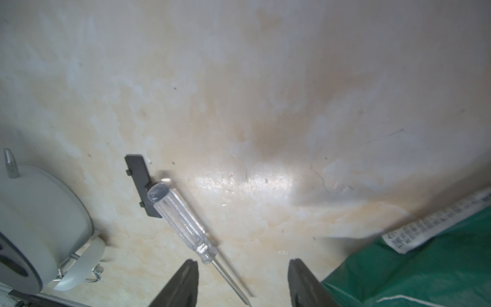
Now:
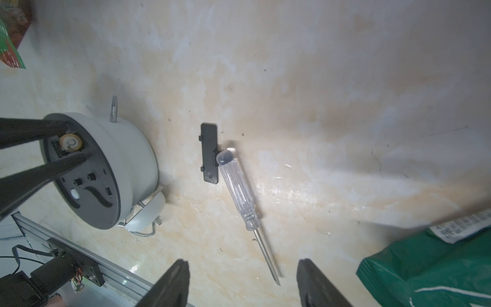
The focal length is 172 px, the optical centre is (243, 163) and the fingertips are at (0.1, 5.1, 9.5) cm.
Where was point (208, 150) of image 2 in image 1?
[140, 185]
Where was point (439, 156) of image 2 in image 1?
[379, 164]
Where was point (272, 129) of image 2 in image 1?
[202, 154]
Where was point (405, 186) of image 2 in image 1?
[351, 198]
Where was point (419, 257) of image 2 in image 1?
[374, 272]
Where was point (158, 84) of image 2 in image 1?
[61, 116]
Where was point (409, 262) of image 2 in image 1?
[365, 279]
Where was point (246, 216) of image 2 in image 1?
[199, 248]
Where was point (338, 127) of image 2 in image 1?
[271, 144]
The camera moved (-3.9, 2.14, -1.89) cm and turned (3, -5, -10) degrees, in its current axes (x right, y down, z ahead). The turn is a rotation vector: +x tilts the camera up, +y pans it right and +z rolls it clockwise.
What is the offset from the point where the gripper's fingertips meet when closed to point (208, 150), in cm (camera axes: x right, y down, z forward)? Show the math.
Match in image 1: (140, 185)
Lens distortion: small
Corrected for the turn = (140, 185) rotated by (-3, 5, 10) degrees = (156, 177)
Disparity in x = 156 - 208 = -52 px
Pixels from centre = 156 - 243 = -87 px
Depth = (focal length · move right - pixels from centre · move ahead) / disparity = (172 · (-3.9) - (-87) · (-1.89)) / (-52) = (-670.8 - 164.43) / (-52) = -835.23 / (-52) = 16.1 cm
Right of the camera = (x - centre x) · depth / focal length = (208 - 243) · 16.1 / 172 = -3.3 cm
Down from the camera = (y - centre y) · depth / focal length = (150 - 163) · 16.1 / 172 = -1.2 cm
Offset = (right, down, depth) - fingertips = (-3.3, -1.2, 16.1) - (0.1, 5.1, 9.5) = (-3.4, -6.3, 6.6) cm
Would closing now pinch that exact spot? no
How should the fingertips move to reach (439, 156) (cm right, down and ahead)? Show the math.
Match in image 1: (379, 164)
Lens distortion: small
Corrected for the turn = (379, 164) rotated by (-3, 5, 10) degrees = (403, 200)
Disparity in y = 200 - 156 = 44 px
Pixels from centre = 200 - 163 = 37 px
Depth = (focal length · move down - pixels from centre · move ahead) / disparity = (172 · 2.14 - 37 · (-1.89)) / 44 = (368.08 - (-69.93)) / 44 = 438.01 / 44 = 10.0 cm
Right of the camera = (x - centre x) · depth / focal length = (439 - 243) · 10.0 / 172 = 11.4 cm
Down from the camera = (y - centre y) · depth / focal length = (156 - 163) · 10.0 / 172 = -0.4 cm
Offset = (right, down, depth) - fingertips = (11.4, -0.4, 10.0) - (0.1, 5.1, 9.5) = (11.3, -5.5, 0.5) cm
Would closing now pinch that exact spot? no
